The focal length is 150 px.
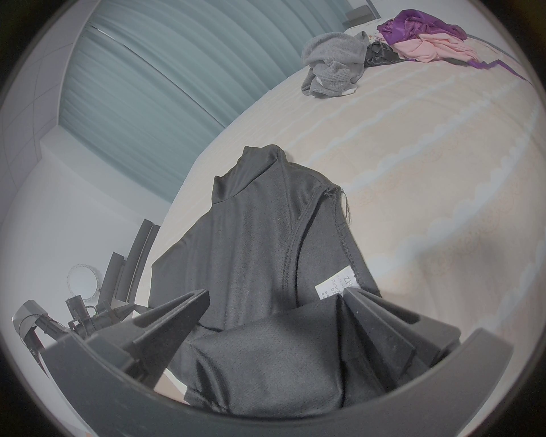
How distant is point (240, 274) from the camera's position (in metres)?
0.164

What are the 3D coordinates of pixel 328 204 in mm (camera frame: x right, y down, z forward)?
(53, -13, 133)

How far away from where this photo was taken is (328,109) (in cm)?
22.3

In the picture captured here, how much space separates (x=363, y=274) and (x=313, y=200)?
0.258 feet

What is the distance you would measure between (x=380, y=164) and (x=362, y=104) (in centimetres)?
14.3

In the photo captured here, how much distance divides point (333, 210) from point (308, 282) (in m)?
0.067

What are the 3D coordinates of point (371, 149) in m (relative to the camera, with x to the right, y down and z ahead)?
(0.108, -0.076, 0.133)

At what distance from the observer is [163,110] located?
3.721ft

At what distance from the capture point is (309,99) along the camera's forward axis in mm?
304

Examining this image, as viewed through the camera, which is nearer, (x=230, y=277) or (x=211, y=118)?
(x=230, y=277)

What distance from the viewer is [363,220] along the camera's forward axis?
0.363 feet

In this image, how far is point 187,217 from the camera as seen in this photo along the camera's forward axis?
0.432m

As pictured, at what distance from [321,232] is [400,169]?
96 millimetres

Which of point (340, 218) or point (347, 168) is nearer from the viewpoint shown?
point (340, 218)

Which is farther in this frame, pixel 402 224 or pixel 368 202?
pixel 368 202

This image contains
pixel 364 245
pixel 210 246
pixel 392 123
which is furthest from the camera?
pixel 210 246

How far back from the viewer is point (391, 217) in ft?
0.316

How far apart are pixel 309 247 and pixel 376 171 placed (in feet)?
0.321

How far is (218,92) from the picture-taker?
1.078 m

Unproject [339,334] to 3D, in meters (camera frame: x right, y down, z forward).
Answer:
(0.041, 0.072, 0.072)

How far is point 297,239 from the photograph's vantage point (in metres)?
0.136

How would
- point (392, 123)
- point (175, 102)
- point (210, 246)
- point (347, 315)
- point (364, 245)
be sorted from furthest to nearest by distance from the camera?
point (175, 102) → point (210, 246) → point (392, 123) → point (364, 245) → point (347, 315)

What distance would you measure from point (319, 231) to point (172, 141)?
204.7 centimetres
